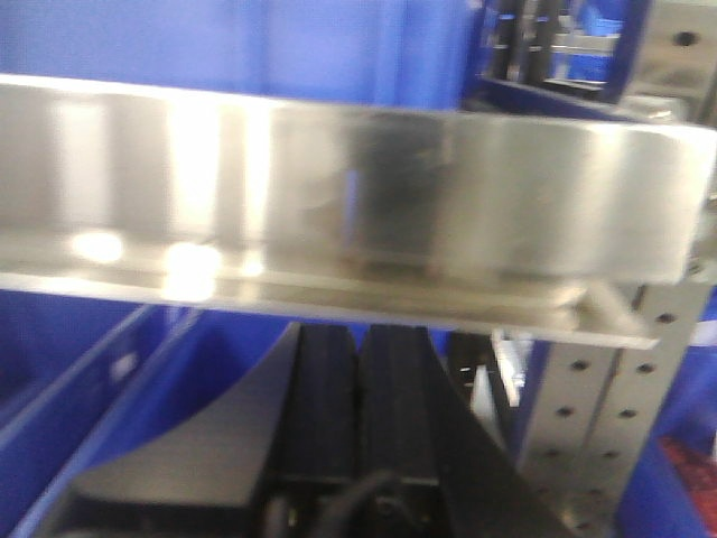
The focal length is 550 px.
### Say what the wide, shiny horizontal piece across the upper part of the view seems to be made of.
It seems to be made of bare, shiny metal, such as steel.

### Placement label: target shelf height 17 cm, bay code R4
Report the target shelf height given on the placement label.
The target shelf height is 17 cm.

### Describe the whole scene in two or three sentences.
A wide, reflective horizontal piece crosses the upper part of the view, with blue surfaces above and below it. On the right stands an upright with rows of round holes. Two dark gripper fingers point forward from the bottom edge, and much of the picture is slightly blurry.

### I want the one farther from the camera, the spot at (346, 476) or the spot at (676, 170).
The spot at (676, 170)

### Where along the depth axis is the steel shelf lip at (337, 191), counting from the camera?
Roughly 9.6in

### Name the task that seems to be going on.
Possibly reaching toward a storage rack

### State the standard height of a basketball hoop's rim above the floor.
10 feet (about 3.05 m)

